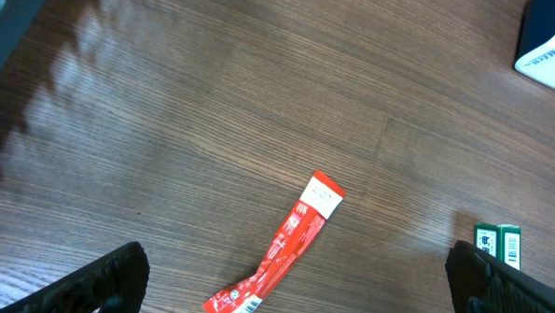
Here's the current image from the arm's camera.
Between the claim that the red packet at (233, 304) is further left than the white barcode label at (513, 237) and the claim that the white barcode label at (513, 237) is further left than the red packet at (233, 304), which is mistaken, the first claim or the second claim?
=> The second claim.
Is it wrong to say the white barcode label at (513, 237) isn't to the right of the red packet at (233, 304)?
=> Yes.
